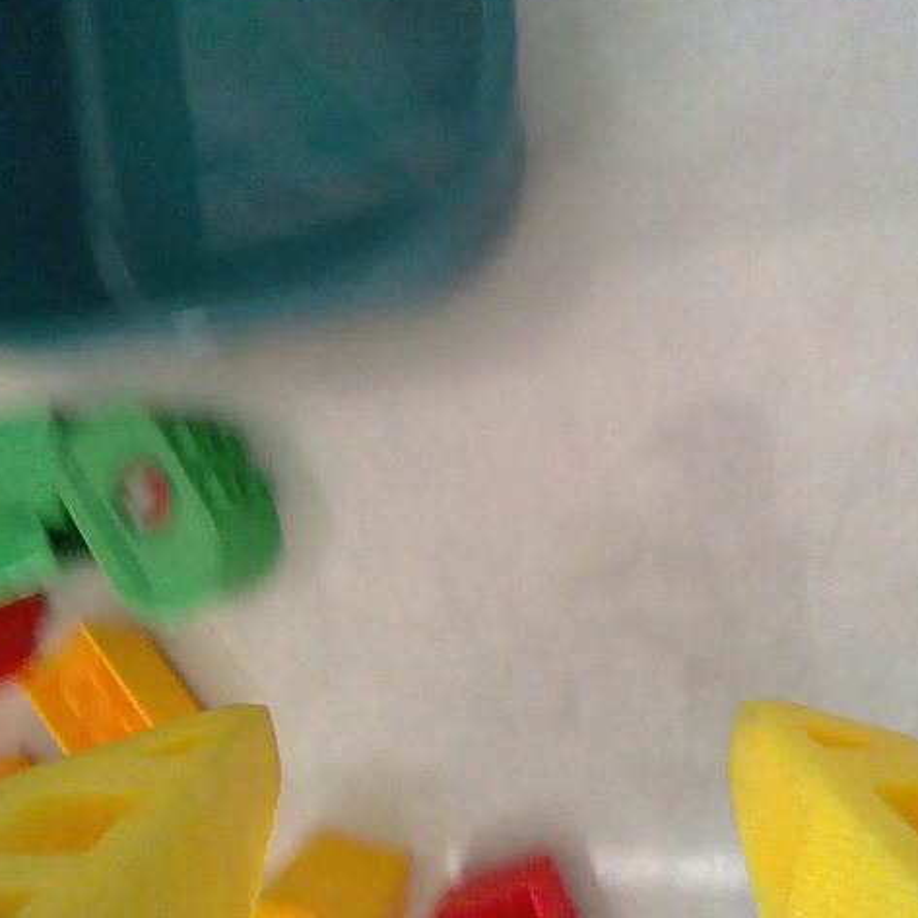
> I need to center on the green lego at x=129, y=501. Shift left or right? Format: JSON
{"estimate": "left"}
> Estimate the distance from the camera to the green lego at x=129, y=501. [centimetres] Format: JSON
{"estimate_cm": 20.7}
